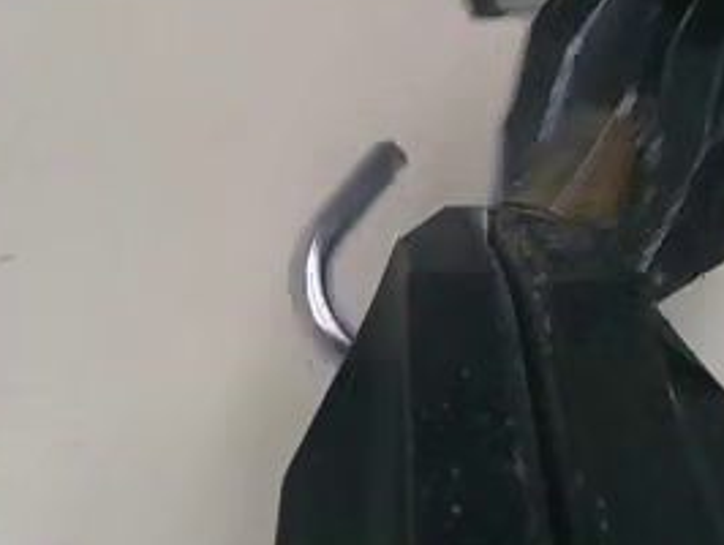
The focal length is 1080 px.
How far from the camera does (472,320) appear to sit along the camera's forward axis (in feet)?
0.24

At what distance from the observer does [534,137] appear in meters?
0.13

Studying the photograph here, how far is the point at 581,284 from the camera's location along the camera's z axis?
0.251 feet

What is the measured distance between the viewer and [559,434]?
65 mm

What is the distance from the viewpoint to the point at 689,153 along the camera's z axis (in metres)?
0.12

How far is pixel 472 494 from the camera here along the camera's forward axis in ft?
0.21

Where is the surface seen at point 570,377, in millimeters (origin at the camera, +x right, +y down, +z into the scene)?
(13, 6, 68)

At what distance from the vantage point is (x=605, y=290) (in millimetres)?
76

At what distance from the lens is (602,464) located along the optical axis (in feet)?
0.21

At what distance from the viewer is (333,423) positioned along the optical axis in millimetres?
71
